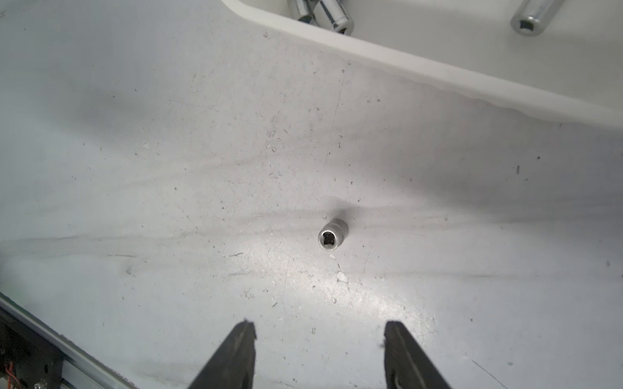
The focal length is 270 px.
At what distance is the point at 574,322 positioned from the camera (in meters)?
0.153

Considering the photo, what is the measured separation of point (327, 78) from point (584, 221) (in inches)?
6.77

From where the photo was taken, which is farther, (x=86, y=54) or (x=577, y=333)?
(x=86, y=54)

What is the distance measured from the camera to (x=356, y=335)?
20.0 cm

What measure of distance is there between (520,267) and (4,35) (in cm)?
52.8

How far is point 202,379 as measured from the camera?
7.2 cm

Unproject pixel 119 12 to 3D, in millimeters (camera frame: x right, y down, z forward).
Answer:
(-173, -154, 243)

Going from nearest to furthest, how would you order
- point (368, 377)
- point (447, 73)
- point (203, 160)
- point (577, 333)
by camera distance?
point (447, 73)
point (577, 333)
point (368, 377)
point (203, 160)

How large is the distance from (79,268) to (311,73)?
308mm

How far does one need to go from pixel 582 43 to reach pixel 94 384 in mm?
493

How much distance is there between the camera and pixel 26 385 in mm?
330

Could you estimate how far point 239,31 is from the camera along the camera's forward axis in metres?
0.206

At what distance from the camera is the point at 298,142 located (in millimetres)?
199

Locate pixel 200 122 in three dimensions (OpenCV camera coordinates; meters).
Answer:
(-0.092, -0.056, 0.226)

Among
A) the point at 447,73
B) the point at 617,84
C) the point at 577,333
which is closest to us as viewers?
the point at 447,73

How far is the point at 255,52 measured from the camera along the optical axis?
203mm

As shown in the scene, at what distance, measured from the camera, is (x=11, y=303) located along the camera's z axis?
0.343 metres

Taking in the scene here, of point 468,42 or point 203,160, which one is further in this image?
point 203,160

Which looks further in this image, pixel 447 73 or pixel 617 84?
pixel 617 84

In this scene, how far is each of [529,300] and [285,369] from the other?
0.179 m

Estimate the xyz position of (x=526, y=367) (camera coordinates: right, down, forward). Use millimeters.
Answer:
(131, 98, 164)

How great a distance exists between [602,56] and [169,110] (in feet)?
0.963

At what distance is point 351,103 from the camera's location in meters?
0.183
